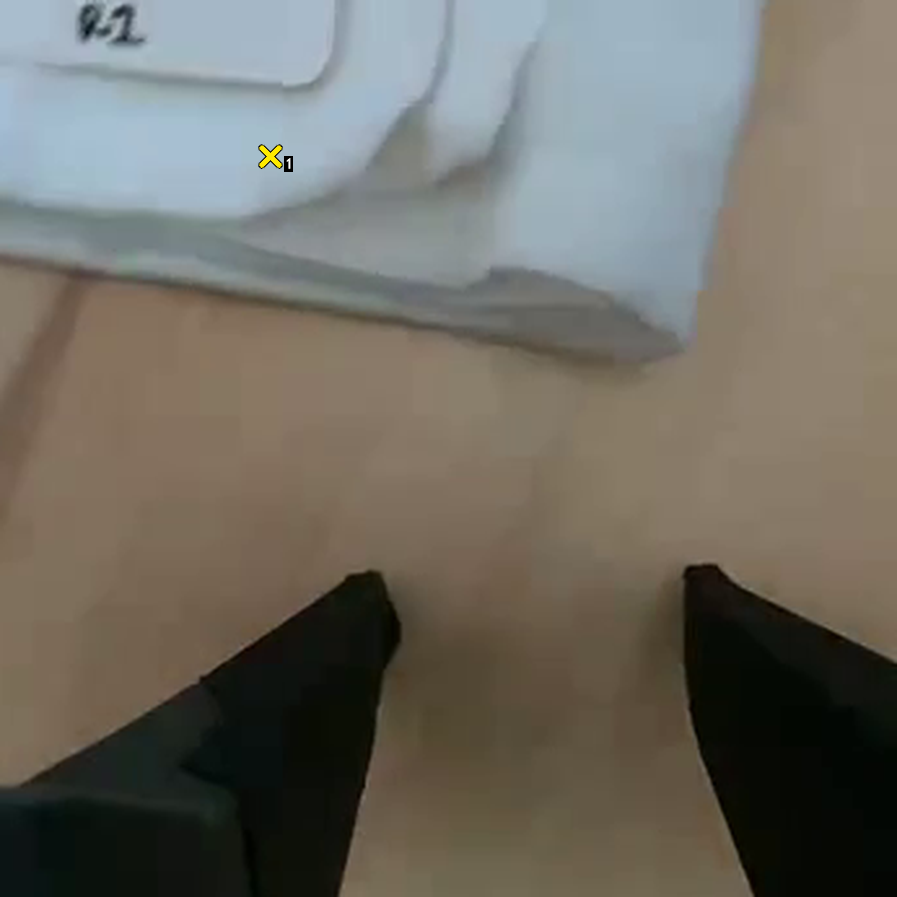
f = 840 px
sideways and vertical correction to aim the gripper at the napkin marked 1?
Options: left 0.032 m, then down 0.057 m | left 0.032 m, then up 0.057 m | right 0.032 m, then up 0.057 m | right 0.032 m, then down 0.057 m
left 0.032 m, then up 0.057 m
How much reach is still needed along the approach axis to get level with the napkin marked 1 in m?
0.009 m
